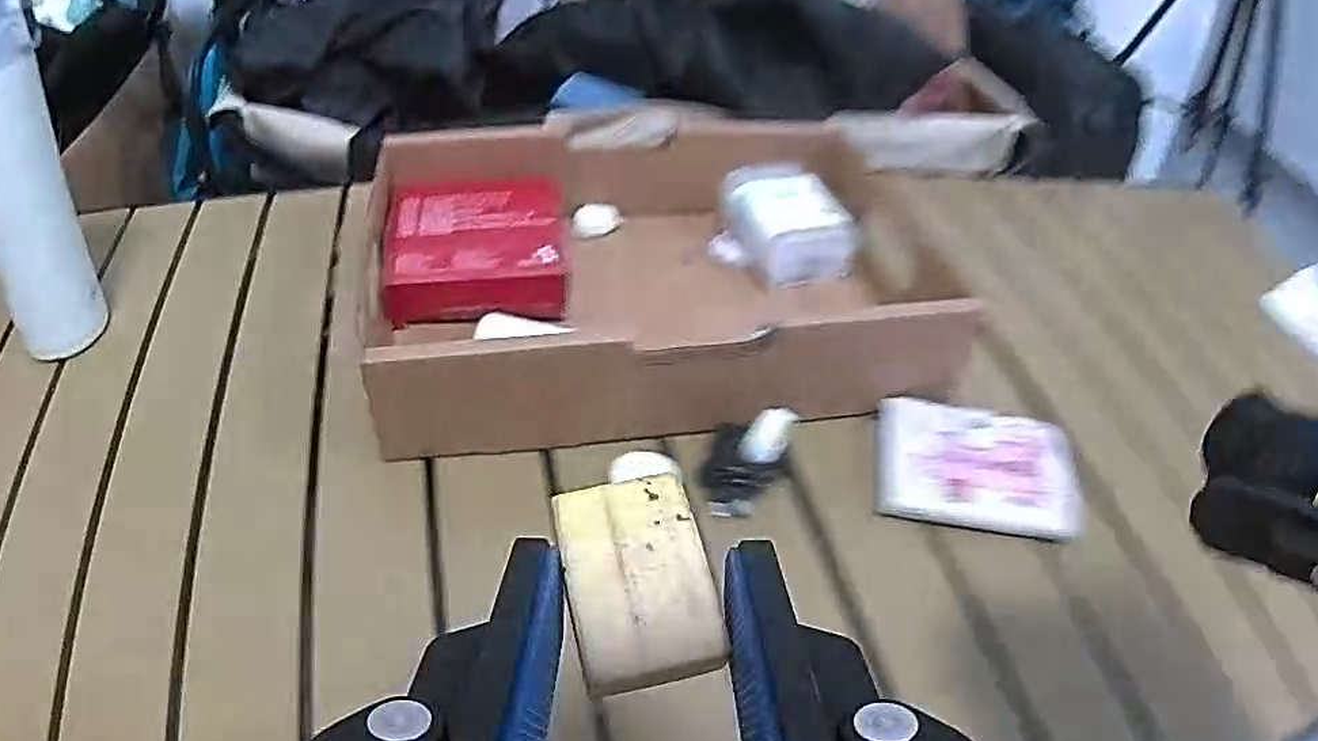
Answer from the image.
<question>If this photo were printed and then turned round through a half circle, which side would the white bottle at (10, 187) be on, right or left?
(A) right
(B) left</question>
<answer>A</answer>
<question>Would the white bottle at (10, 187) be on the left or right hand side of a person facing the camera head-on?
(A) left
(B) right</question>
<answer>B</answer>
